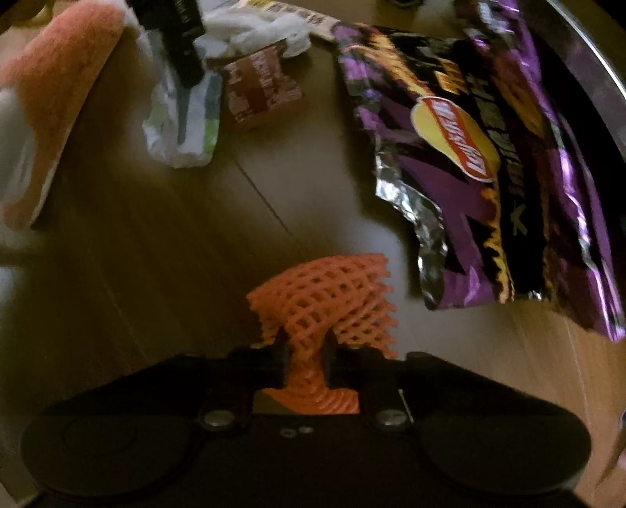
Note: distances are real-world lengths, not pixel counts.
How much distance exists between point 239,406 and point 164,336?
6.04 inches

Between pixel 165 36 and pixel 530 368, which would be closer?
pixel 165 36

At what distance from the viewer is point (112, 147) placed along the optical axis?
0.609ft

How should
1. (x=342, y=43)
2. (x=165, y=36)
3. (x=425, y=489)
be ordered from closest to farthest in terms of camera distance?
(x=425, y=489), (x=165, y=36), (x=342, y=43)

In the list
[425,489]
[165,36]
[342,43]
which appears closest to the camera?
[425,489]

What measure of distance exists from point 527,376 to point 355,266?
177 mm

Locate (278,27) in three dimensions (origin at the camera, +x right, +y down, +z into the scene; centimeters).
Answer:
(-2.0, -15.7, 14.3)

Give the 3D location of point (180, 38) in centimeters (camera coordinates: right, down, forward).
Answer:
(-6.7, -11.7, 10.5)

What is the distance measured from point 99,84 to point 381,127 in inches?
10.48

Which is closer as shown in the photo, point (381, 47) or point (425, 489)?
point (425, 489)

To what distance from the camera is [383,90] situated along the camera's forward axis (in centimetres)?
15.0

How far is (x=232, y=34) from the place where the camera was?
0.508 feet

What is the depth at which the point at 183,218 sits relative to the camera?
18.4 cm

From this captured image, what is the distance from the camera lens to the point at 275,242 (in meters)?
0.18

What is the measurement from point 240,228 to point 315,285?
0.266 feet

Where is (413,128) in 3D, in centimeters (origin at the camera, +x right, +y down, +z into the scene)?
(6.0, -7.9, 14.8)

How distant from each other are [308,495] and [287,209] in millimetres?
160

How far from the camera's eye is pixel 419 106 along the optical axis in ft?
0.50

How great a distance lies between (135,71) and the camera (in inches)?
7.20

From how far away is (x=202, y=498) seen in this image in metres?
0.03

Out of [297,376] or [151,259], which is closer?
[297,376]

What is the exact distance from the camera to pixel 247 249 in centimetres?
18.1

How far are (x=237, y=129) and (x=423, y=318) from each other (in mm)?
175
